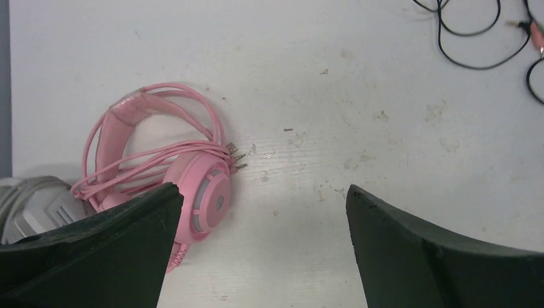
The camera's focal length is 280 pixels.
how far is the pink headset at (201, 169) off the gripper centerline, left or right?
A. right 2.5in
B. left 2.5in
B
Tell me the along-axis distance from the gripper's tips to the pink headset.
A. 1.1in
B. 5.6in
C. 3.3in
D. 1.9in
C
